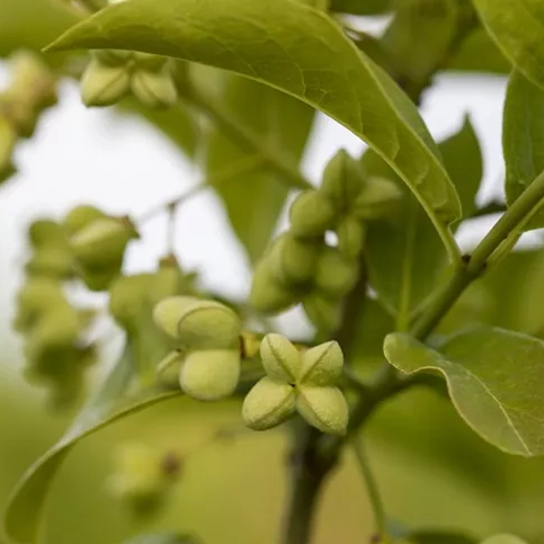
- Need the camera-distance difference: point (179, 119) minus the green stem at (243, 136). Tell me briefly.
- Point (179, 119) is farther by 2 inches.
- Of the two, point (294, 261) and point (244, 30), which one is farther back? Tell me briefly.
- I think point (294, 261).
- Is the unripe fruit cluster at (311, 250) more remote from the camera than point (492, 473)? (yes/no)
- No
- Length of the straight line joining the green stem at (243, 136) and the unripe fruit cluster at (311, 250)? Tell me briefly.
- About 2 inches, straight-line.
